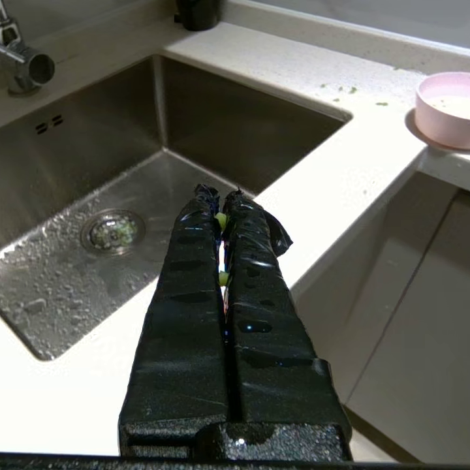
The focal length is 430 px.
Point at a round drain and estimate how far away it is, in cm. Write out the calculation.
Pixel: (114, 227)
Endpoints: (81, 232), (143, 232)
Apparent span = 143 - 81 = 62 px
True span: about 11.0 cm
Depth = focal length * true span / apparent span = 430 * 11.0 / 62 = 76.3 cm
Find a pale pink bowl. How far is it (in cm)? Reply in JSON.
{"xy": [459, 132], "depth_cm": 48.7}
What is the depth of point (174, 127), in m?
0.854
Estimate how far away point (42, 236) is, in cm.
75.2
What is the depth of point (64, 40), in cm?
74.7
